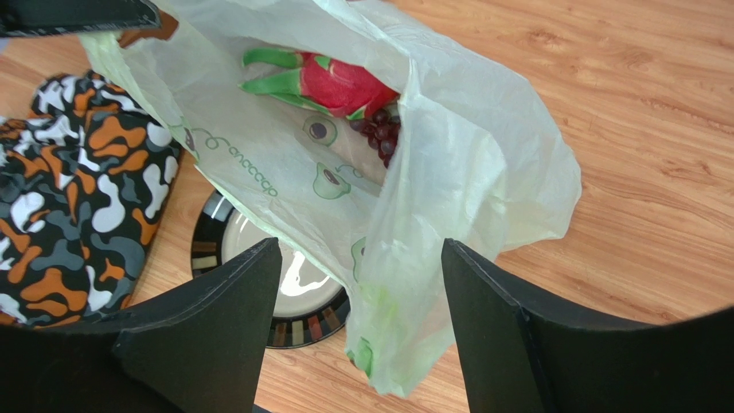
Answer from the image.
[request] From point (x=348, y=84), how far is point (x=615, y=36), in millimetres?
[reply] Around 366 millimetres
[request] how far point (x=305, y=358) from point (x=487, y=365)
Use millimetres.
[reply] Around 350 millimetres
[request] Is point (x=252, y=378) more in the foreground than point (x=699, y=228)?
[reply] Yes
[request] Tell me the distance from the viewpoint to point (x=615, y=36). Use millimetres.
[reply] Around 479 millimetres
